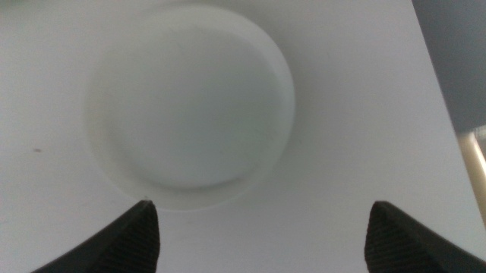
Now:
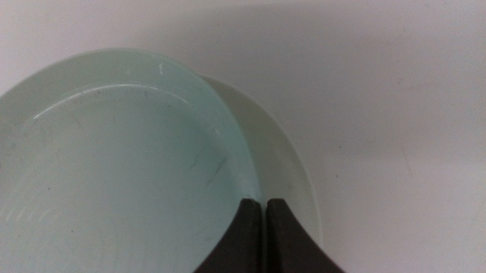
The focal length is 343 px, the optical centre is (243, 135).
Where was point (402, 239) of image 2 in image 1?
[48, 73]
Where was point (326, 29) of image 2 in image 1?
out of view
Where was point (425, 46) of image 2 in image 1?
out of view
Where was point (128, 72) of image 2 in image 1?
out of view
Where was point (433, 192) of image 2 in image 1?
[58, 47]
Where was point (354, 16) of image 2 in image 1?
out of view
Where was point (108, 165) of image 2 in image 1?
out of view
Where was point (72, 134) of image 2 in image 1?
out of view
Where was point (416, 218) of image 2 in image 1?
[52, 62]
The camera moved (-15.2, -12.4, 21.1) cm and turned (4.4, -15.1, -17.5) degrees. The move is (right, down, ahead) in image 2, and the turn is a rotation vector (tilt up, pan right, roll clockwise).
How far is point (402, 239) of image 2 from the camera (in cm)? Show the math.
In image 1: (48, 73)
Lens distortion: small
With the camera's turn undone = (48, 73) rotated by (-4.4, 15.1, 17.5) degrees = (175, 67)
Parallax in x = 175 − 402 = -227 px
Pixels from centre = 175 − 243 = -68 px
Depth = (focal length × move right − pixels from centre × move ahead) / parallax = (343 × (-15.2) − (-68) × 21.1) / (-227) = (-5213.6 − (-1434.8)) / (-227) = -3778.8 / (-227) = 16.6 cm
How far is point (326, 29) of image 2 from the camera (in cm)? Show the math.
In image 1: out of view, so can't triangulate
Estimated depth ≈ 20.3 cm
